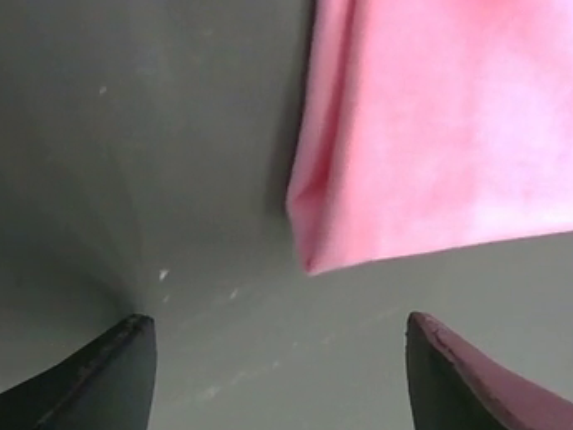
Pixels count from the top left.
When you look at this picture and think about how far things are from the camera, which would you say is nearer, point (87, 239) or point (447, 361)?
Point (447, 361).
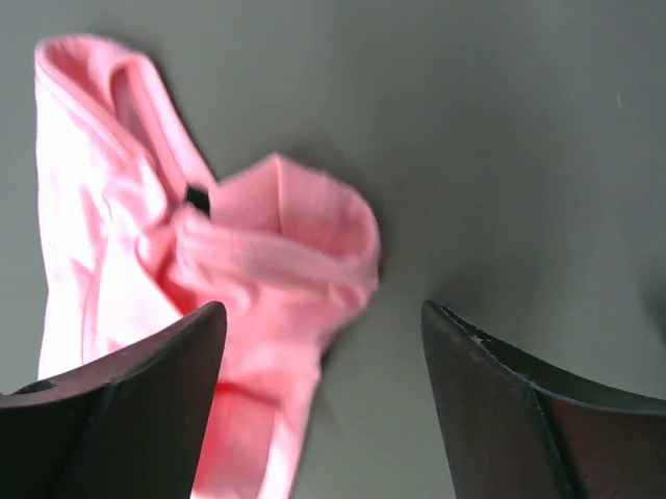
When you look at this picture and think about how far things are from the camera, which would you say is nearer, point (476, 37) or point (176, 88)?
Point (476, 37).
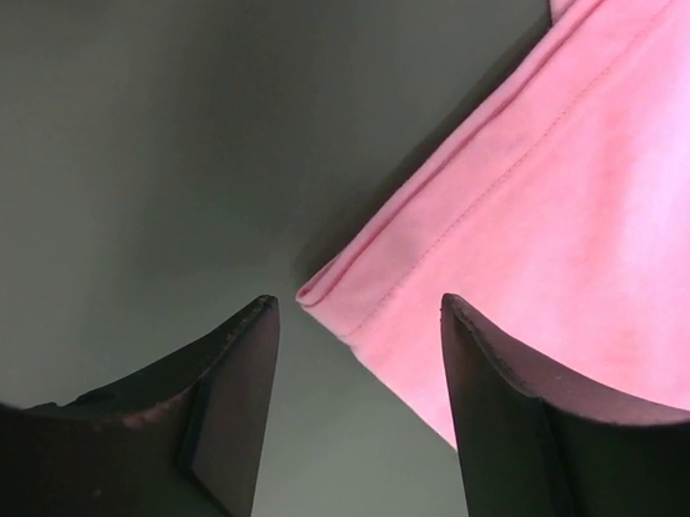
When you look at this picture and think about how far things are from the camera, which would you say is nearer, point (599, 83) or point (638, 339)?
Point (599, 83).
